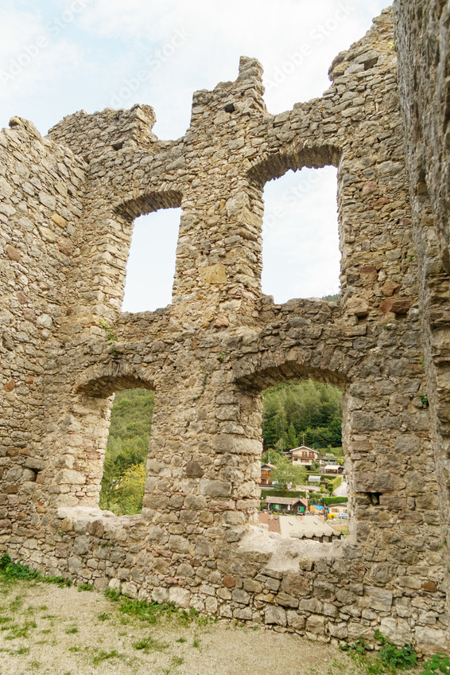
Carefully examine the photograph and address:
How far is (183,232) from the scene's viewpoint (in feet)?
21.1

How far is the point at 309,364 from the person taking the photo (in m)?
4.77

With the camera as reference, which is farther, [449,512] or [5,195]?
[5,195]

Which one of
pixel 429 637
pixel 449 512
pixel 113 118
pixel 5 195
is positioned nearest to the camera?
pixel 449 512

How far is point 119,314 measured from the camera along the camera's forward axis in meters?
6.81

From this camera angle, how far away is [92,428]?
21.1 ft

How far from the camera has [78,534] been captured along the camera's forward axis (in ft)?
17.6

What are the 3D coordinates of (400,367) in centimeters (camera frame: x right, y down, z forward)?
(196, 33, 441)

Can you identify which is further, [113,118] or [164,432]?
[113,118]

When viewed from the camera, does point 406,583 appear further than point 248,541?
No

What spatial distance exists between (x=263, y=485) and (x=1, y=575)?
22908mm

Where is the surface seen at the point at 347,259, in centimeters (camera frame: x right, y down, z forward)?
(160, -103, 520)

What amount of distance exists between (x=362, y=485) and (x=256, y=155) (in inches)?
198

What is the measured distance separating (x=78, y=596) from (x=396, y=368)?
4.69m

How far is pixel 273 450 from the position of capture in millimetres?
28103

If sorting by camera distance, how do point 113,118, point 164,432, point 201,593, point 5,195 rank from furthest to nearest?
point 113,118
point 5,195
point 164,432
point 201,593

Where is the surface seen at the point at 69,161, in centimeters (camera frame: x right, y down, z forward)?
(-306, -345, 776)

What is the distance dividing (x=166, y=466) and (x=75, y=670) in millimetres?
2259

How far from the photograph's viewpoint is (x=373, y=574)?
3.89 m

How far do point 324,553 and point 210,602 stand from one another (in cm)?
140

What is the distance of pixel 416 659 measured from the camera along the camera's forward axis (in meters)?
3.49

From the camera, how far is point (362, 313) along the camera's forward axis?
4815 millimetres

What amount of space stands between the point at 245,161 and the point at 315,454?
101ft
